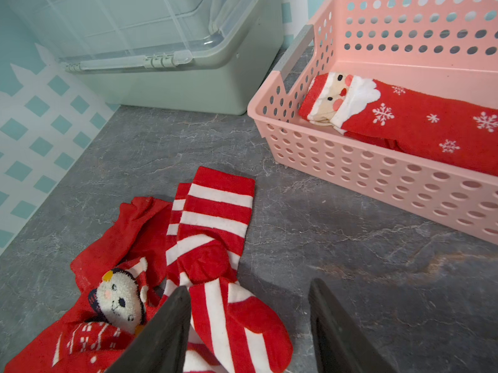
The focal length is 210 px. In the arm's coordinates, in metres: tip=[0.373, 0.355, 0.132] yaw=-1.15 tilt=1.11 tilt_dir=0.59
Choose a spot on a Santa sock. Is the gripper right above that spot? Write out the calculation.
Santa sock: at (241, 330)
Spot straight below the gripper: (290, 323)
Offset right in the picture ≈ -0.040 m
Offset up in the picture ≈ -0.005 m
Picture right, in the arm's axes = (cos(yaw), sin(yaw)) = (cos(-1.15), sin(-1.15)) = (0.408, -0.913)
Picture up, in the arm's axes = (-sin(yaw), cos(yaw)) = (0.913, 0.408)
Move = offset right × picture right + offset up × picture up = -0.040 × (0.408, -0.913) + (-0.005) × (0.913, 0.408) = (-0.021, 0.034) m
Target = tip + move = (0.373, 0.355) + (-0.021, 0.034) = (0.352, 0.389) m
Distance to move = √((-0.021)² + 0.034²) = 0.040 m
Lined up (within 0.02 m)? 0.040 ≥ 0.02, so no
